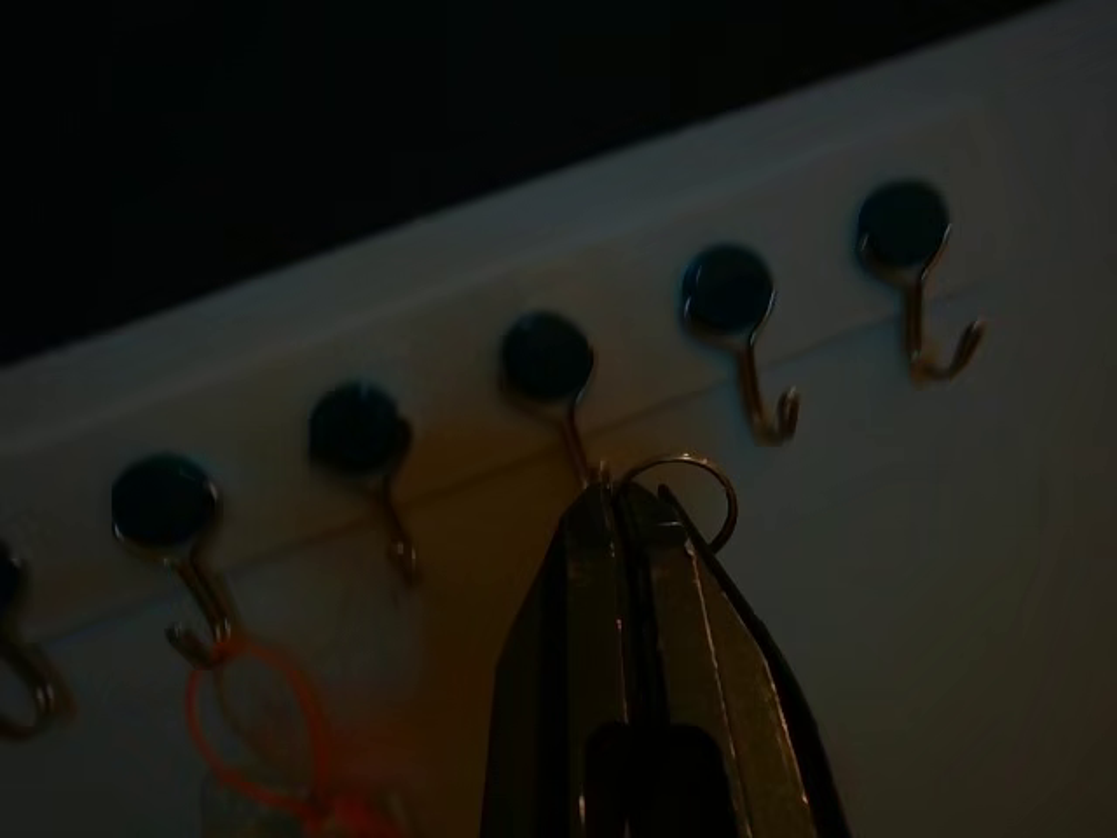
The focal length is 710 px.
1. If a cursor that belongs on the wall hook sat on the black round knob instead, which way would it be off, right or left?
left
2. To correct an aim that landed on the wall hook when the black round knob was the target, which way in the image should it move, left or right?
left
